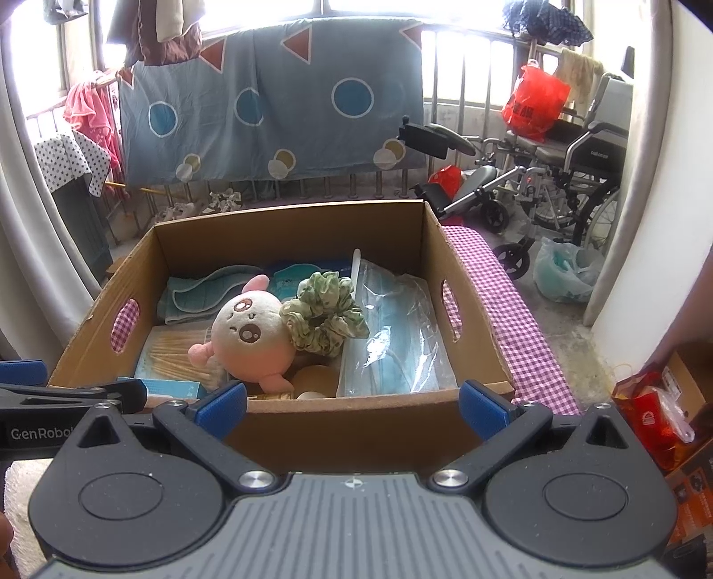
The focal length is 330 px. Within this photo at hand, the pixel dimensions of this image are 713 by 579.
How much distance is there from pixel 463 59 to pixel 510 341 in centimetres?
150.8

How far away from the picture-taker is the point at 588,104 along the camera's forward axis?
3.751 ft

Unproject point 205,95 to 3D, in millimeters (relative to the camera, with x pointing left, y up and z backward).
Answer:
(743, 1042, -1316)

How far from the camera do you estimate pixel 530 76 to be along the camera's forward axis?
0.912 meters

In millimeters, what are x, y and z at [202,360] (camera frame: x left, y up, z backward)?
(159, -61, -324)

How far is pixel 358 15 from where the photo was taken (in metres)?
1.123

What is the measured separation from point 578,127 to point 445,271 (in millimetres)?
1374

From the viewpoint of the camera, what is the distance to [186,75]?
1.233 metres

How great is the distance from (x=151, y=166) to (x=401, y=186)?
141.8 cm

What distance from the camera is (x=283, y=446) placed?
21.4 cm

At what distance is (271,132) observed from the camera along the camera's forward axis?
1.474 metres

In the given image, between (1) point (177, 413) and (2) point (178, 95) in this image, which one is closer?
(1) point (177, 413)

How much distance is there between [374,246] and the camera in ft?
1.349

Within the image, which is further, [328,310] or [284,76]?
[284,76]

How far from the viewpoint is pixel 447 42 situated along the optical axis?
3.887 ft

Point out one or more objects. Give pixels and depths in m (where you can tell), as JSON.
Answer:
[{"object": "checked cloth", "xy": [512, 321], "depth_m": 0.390}, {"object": "red bag", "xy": [650, 410]}, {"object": "cardboard box", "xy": [356, 428], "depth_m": 0.199}, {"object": "folded teal cloth", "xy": [195, 294], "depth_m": 0.393}, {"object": "green scrunchie", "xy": [327, 314], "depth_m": 0.325}]

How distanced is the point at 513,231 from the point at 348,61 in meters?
1.108

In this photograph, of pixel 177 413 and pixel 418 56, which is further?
pixel 418 56
